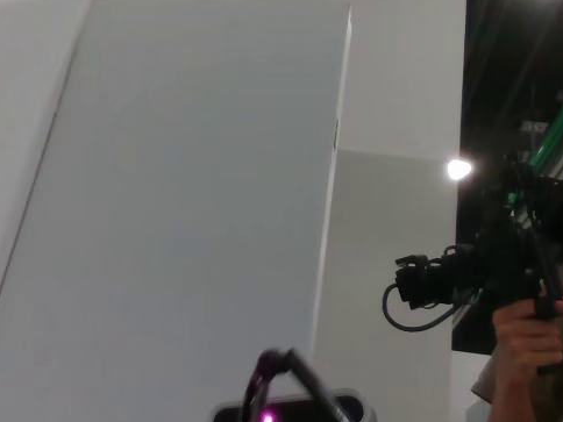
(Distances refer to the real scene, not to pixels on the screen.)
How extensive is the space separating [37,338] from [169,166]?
10.97 inches

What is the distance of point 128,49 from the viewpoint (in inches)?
40.84

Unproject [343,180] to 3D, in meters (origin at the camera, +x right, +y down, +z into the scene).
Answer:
(0.193, -0.094, 2.210)

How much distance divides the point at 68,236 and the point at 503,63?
13.846 ft

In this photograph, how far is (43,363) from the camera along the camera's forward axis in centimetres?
83.4

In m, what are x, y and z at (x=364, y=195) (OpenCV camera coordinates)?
(0.254, -0.046, 2.184)

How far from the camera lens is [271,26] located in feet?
3.46

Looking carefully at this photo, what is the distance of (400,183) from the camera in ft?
7.20

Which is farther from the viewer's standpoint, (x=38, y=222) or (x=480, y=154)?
(x=480, y=154)

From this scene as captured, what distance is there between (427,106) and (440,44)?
23.6 cm

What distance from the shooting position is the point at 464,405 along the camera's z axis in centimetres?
271.5

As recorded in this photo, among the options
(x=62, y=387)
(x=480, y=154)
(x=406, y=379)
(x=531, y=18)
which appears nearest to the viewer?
(x=62, y=387)

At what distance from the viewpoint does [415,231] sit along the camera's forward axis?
2131 mm

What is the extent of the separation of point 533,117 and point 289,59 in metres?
4.42

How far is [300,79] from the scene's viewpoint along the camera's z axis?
3.329 ft

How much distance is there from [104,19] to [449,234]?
1.36 m

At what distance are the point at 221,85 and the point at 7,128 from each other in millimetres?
300

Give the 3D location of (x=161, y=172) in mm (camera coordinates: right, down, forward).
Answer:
(-162, -52, 948)

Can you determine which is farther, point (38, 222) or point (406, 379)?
point (406, 379)

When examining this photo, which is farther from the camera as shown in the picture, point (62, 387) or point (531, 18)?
point (531, 18)

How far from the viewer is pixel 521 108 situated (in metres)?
5.01

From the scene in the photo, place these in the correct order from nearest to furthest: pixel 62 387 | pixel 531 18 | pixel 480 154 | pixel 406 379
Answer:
pixel 62 387 < pixel 406 379 < pixel 531 18 < pixel 480 154

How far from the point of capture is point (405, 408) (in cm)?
191.8
